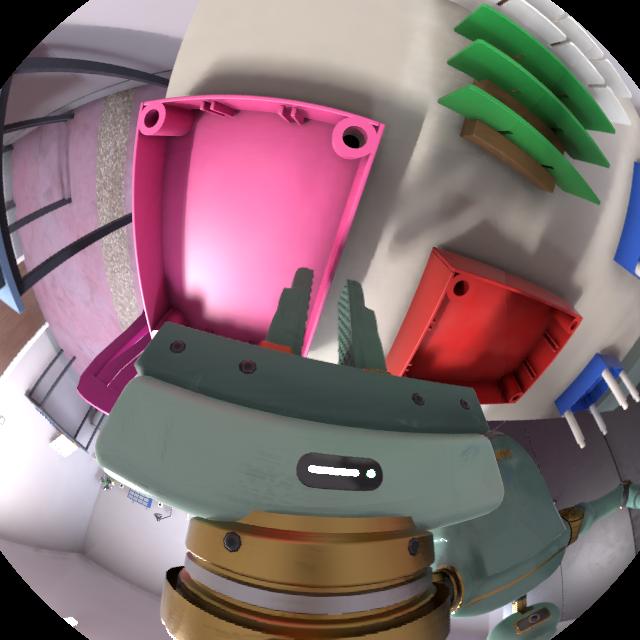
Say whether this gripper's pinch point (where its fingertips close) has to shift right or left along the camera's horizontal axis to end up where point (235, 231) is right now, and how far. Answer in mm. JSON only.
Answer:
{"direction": "left", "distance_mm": 68}

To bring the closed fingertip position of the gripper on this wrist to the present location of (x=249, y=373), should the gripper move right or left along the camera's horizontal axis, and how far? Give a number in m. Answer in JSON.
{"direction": "left", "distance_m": 0.022}

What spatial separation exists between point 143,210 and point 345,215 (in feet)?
0.48

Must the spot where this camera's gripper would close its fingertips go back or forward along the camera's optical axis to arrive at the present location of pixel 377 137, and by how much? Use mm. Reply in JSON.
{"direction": "back", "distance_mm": 58}

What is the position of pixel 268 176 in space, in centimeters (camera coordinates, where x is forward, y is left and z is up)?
(13.9, 3.5, 9.8)

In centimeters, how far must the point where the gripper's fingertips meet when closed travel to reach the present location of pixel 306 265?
3.8

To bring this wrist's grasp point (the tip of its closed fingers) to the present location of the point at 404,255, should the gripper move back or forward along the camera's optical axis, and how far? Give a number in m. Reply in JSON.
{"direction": "forward", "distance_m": 0.022}

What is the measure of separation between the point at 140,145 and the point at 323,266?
0.538ft

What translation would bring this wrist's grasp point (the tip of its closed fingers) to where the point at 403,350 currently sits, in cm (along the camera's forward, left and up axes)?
(4.8, -6.9, -4.8)

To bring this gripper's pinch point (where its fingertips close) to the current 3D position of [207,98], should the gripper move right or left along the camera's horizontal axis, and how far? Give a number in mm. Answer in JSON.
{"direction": "left", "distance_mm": 65}

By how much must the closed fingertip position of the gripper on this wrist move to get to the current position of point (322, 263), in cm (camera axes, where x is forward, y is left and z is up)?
(2.7, 0.2, 2.2)

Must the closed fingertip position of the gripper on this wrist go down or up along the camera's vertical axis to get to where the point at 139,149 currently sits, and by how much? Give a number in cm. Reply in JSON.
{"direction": "up", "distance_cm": 8.9}

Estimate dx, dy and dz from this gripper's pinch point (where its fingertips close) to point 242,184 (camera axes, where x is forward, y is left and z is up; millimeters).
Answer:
(-9, 58, 74)

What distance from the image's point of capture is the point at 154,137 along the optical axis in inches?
3.95

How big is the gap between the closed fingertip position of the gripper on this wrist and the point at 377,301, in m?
0.07

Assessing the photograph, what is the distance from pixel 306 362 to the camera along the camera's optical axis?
0.217 ft

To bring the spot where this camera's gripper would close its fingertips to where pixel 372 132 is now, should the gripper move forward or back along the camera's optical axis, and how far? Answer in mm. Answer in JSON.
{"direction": "back", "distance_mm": 59}

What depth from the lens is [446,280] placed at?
0.14 meters

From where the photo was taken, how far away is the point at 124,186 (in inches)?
29.16

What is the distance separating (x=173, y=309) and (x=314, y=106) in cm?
21.3
